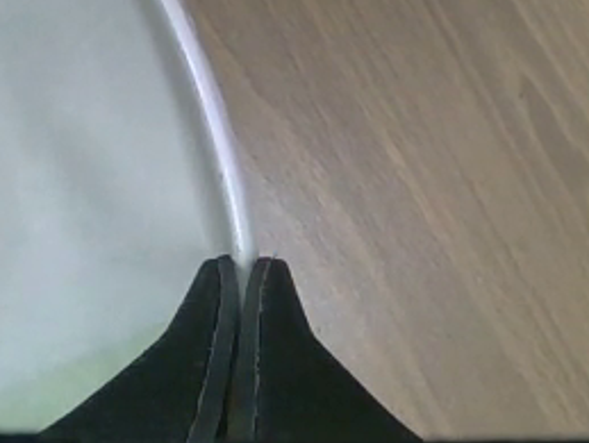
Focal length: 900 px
Q1. Determine whether the spot at <180, 48> is located at a distance greater than 3.6 in from the camera. Yes or no?
A1. yes

Q2. depth from camera for the spot at <401, 94>
Measure in inches. Round it.
A2. 12

Q3. How far from the camera would you say the spot at <78, 241> is? Measure in inches. Round it.
A3. 7

Q4. Can you tell how far the spot at <551, 291> is from the camera? Measure in inches. Round it.
A4. 12

Q5. From where the camera sits, does the spot at <57, 207> lie nearer than the spot at <301, 262>? Yes or no?
A5. yes

Q6. Could you check if the spot at <249, 110> is closer to the camera than 6.8 in? Yes or no?
A6. no

